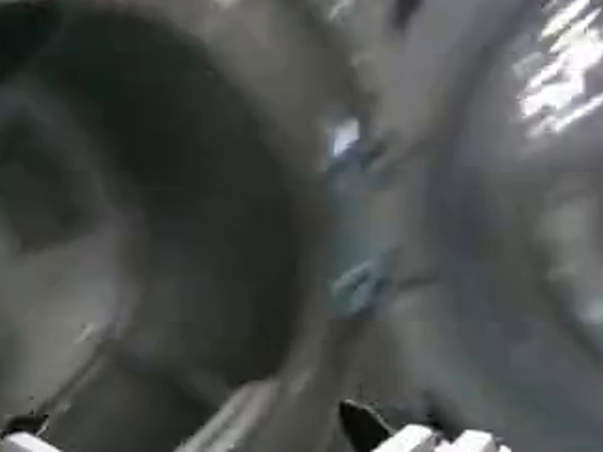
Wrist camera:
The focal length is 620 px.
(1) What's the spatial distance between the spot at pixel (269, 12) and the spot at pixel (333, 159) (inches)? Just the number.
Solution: 5.2
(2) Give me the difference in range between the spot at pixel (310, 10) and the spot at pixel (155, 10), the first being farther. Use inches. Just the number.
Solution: 2.6
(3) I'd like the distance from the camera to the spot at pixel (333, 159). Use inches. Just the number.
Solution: 21.4
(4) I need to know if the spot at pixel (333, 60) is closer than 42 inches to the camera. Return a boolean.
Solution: True
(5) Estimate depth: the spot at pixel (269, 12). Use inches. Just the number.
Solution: 19.1
